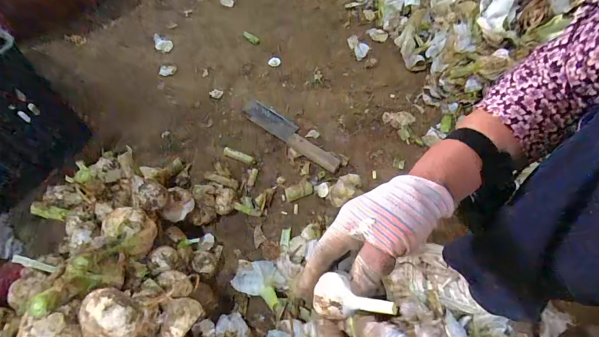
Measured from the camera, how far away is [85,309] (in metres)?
0.312

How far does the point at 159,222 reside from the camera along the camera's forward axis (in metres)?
0.475

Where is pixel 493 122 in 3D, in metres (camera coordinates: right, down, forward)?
(0.193, -0.046, 0.310)

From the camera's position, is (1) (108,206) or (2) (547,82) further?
(1) (108,206)

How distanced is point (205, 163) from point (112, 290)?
0.304 meters

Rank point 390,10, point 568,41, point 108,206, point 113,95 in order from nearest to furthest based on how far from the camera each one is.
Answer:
point 568,41
point 108,206
point 113,95
point 390,10

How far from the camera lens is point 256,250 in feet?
1.759

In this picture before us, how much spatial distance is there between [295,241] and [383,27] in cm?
59.2

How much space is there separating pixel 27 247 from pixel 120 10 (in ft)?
1.933

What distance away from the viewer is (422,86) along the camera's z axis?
702 millimetres

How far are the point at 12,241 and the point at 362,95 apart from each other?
701 millimetres

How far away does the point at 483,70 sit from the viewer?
0.607 m

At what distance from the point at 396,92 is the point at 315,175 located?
0.282 m

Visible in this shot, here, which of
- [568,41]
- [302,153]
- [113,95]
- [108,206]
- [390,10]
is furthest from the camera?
[390,10]

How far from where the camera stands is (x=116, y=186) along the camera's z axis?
452 millimetres

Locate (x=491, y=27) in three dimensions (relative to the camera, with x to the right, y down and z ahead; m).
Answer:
(0.396, -0.291, 0.643)

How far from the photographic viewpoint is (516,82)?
318mm

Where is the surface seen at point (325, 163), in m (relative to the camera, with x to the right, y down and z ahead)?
(0.051, -0.011, 0.610)

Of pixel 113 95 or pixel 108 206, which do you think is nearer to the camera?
pixel 108 206

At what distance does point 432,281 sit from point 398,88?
432 millimetres

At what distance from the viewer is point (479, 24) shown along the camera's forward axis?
0.657m

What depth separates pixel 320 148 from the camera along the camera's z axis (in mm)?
618

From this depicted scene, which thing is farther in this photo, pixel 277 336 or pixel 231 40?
pixel 231 40
